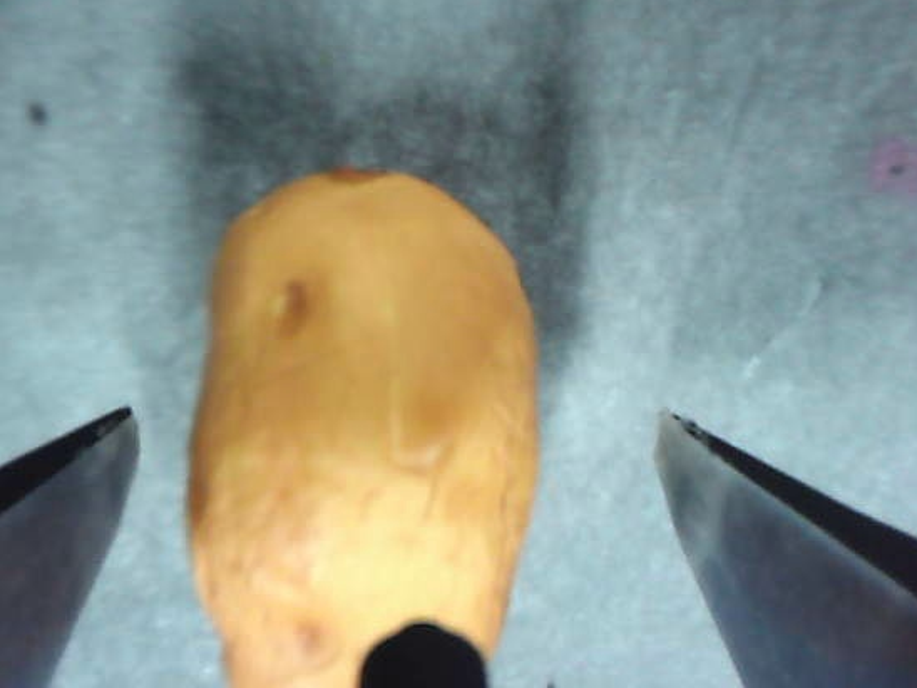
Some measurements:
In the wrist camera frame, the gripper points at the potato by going up.
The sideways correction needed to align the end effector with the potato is 7 millimetres to the left.
